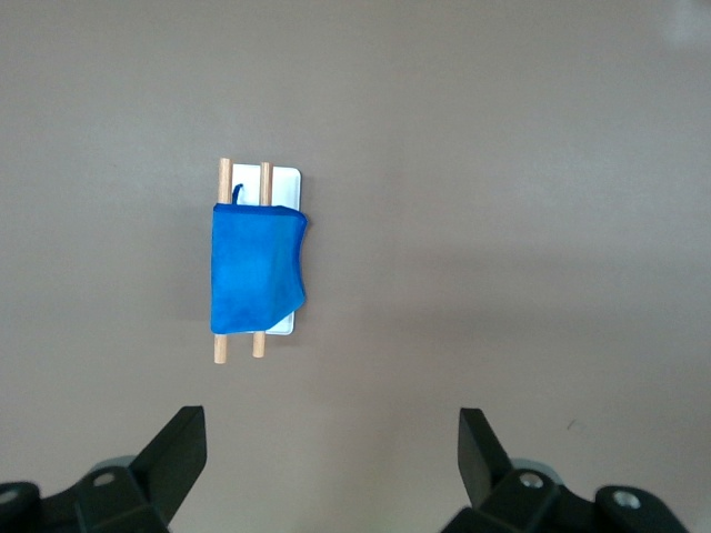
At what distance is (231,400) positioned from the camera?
2.170ft

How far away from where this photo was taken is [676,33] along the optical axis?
23.62 inches

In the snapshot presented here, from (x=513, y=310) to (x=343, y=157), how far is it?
34.2cm

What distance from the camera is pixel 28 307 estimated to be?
24.79 inches

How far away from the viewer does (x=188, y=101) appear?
59.5 cm

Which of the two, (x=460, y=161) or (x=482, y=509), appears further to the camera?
(x=460, y=161)

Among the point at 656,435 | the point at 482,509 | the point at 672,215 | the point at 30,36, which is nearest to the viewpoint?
the point at 482,509

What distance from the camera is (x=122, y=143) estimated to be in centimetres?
60.0

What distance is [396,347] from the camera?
0.66 m

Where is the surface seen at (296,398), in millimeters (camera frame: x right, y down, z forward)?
(-97, 196, 664)

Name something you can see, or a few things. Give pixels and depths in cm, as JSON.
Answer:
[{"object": "towel", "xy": [257, 270], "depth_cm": 51.9}, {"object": "rods", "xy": [223, 179], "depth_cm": 48.1}]

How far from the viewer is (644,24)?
597 millimetres

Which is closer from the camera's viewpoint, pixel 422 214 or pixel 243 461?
pixel 422 214

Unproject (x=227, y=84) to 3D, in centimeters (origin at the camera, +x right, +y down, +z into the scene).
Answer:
(-18.2, -25.8, 59.3)

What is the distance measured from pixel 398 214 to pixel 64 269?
0.49m

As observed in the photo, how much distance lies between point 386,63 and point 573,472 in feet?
2.29

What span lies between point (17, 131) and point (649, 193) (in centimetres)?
90.9

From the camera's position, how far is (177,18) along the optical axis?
578mm
